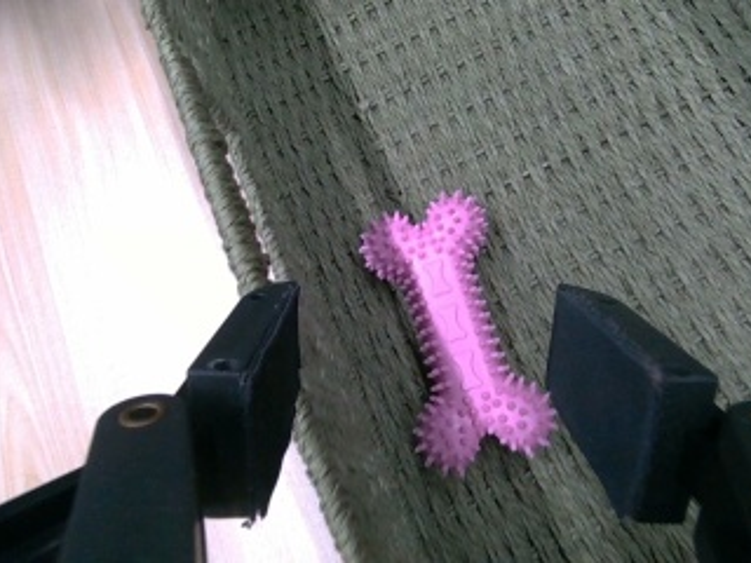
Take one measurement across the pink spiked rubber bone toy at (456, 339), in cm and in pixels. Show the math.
True size ≈ 9.2 cm
Opposite edges: (421, 224), (486, 432)
Apparent size = sqrt((486 - 421)^2 + (432 - 224)^2) = 218 px
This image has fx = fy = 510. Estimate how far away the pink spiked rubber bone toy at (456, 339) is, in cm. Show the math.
Distance = focal length * true size / apparent size = 510 * 9.2 / 218 = 21.5 cm
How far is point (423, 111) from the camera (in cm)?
27.1
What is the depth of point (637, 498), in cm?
7.3
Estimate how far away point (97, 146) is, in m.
0.303
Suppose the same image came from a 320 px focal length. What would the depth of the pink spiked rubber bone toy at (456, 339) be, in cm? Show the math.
Distance = focal length * true size / apparent size = 320 * 9.2 / 218 = 13.5 cm
